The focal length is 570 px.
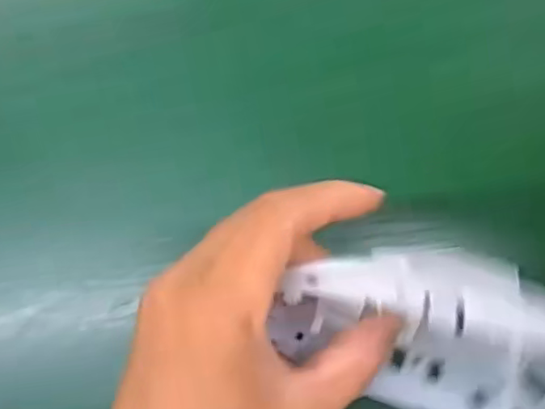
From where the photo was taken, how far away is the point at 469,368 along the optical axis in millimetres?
217

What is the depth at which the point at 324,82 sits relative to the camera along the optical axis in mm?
316

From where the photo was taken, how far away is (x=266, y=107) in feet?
1.016

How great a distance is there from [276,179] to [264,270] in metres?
0.147

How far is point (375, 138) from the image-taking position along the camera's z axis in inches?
12.74

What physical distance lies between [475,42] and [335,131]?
74 mm

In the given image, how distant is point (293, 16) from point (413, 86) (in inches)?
2.79

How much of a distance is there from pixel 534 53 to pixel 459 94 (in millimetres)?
34

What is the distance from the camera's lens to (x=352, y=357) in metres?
0.194

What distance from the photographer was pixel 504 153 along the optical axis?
0.315 meters

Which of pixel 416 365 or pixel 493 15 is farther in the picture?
pixel 493 15

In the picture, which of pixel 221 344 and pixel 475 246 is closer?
pixel 221 344

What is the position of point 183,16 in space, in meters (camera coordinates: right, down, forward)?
(-0.045, -0.089, 0.284)

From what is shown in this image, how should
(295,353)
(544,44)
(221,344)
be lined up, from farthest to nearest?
(544,44) → (295,353) → (221,344)

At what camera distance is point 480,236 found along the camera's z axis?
31.5cm

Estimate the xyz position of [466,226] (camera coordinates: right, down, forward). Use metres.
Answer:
(0.094, 0.013, 0.317)

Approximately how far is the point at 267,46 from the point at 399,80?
0.070m

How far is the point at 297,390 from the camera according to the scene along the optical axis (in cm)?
18.0

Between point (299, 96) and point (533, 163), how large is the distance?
11.5 centimetres

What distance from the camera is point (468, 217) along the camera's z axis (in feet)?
1.042

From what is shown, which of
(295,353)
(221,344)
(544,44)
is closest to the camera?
(221,344)

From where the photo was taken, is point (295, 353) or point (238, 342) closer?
point (238, 342)

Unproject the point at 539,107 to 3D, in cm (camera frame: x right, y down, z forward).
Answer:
(12.1, -4.3, 30.9)
